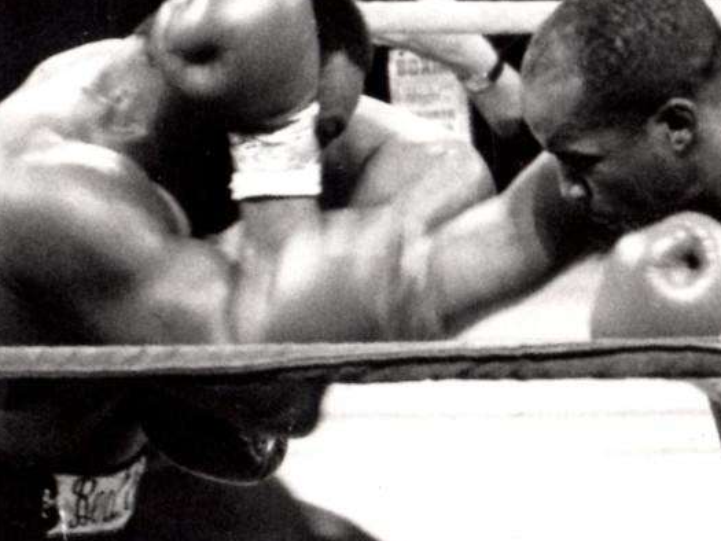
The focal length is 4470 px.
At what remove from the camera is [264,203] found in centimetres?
314

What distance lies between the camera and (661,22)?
315 centimetres

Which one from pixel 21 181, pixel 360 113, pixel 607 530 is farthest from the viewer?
pixel 607 530

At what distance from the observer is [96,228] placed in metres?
3.07

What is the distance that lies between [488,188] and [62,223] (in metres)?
0.99

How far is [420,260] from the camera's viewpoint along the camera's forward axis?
3473 millimetres

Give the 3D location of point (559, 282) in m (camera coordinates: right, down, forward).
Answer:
(0.33, 0.02, 7.51)

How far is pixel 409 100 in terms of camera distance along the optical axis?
6.15m

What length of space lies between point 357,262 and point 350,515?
103 inches

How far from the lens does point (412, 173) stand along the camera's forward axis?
12.3 feet

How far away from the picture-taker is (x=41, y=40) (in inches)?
157

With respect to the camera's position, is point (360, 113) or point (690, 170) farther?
point (360, 113)

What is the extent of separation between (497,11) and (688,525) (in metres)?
0.71

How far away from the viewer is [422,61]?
6163 mm

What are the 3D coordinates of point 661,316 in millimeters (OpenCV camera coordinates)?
(193, 30, 2874)

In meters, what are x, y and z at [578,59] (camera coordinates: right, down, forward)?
(0.15, -0.15, 3.13)

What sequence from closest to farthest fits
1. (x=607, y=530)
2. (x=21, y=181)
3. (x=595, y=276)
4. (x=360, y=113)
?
(x=21, y=181)
(x=360, y=113)
(x=607, y=530)
(x=595, y=276)

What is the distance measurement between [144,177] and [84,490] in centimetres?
31

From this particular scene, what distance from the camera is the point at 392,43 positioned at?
5.85m

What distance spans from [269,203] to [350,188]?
55cm

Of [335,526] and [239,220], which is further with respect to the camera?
[335,526]

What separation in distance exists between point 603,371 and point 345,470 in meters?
3.61

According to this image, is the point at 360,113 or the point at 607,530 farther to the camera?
the point at 607,530
